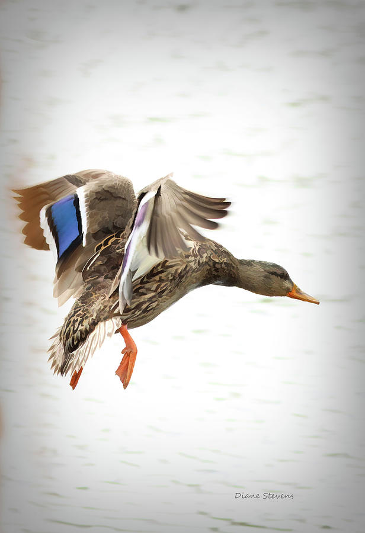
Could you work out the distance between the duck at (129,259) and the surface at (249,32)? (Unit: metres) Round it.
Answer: 0.58 metres.
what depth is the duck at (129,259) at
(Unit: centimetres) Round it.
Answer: 156 centimetres.
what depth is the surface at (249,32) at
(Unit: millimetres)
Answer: 1843 millimetres.
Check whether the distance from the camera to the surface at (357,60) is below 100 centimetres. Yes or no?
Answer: No.
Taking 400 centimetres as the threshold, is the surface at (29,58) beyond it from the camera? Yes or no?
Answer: No.
